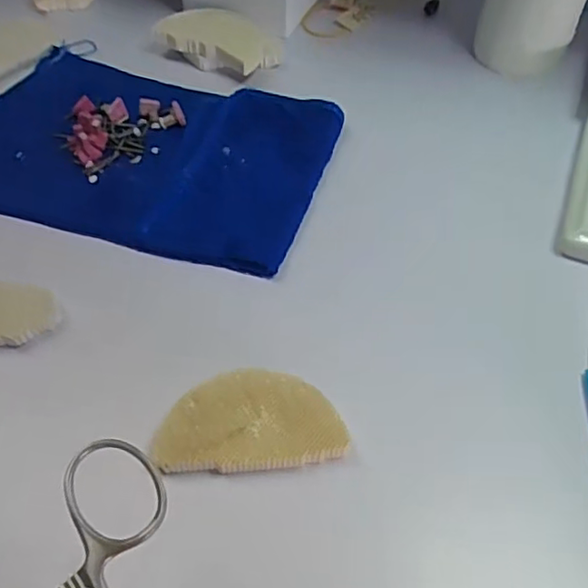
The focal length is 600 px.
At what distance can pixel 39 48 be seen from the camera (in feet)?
1.418

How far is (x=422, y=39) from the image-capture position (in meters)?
0.443

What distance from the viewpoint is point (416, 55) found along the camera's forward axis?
43.3 cm

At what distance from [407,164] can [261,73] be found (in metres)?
0.116

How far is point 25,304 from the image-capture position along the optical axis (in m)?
0.280

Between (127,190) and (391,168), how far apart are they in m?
0.178

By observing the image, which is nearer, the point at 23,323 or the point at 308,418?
the point at 308,418

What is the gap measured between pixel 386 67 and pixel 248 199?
17.0 centimetres

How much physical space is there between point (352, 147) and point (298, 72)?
6.4cm

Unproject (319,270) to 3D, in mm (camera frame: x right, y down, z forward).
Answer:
(18, -16, 421)

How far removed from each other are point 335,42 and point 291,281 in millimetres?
176

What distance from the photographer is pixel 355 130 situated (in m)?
0.411

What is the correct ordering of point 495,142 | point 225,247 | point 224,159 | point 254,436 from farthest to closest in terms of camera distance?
point 495,142 → point 224,159 → point 225,247 → point 254,436

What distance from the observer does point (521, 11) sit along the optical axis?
0.393 meters

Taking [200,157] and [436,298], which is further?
[436,298]

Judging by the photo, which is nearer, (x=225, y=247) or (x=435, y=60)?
(x=225, y=247)

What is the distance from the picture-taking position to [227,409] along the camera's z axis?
0.246 metres

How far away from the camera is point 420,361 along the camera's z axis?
17.25 inches

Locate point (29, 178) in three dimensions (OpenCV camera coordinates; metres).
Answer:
(-0.151, -0.066, 0.341)

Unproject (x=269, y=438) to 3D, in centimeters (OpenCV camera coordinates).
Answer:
(-1.0, 5.8, 24.0)

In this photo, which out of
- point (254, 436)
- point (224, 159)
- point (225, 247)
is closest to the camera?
point (254, 436)

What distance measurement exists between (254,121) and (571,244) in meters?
0.192

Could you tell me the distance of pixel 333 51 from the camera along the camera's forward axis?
43.4cm
